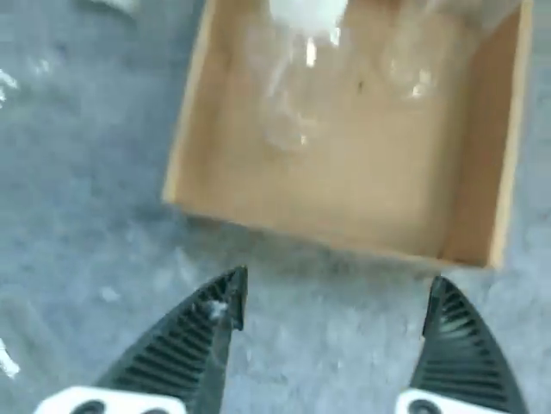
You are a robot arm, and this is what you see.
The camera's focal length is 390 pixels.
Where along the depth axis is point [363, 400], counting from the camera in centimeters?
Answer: 20.0 centimetres
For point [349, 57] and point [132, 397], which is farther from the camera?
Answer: Point [349, 57]
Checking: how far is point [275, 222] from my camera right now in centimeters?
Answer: 21.1 centimetres
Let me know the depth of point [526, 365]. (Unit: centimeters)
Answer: 20.1 centimetres
